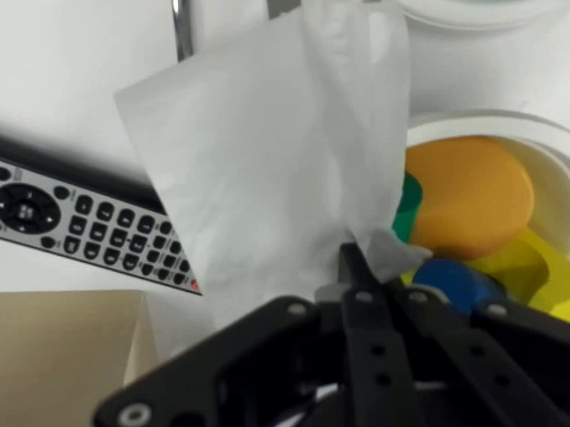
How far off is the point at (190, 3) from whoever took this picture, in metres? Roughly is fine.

In camera coordinates, the point at (190, 3) has a depth of 0.19 metres.

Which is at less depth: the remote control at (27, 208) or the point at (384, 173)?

Checking the remote control at (27, 208) against the point at (384, 173), the one with less depth is the point at (384, 173).

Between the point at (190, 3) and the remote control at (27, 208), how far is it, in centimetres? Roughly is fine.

The 3D distance between the remote control at (27, 208) and the point at (190, 3) comes to 11 centimetres.

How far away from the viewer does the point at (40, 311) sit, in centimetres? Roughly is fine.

The distance between the lens and the point at (40, 311) is 27 centimetres.

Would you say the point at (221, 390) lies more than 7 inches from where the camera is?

No.

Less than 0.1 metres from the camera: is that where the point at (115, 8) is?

No.

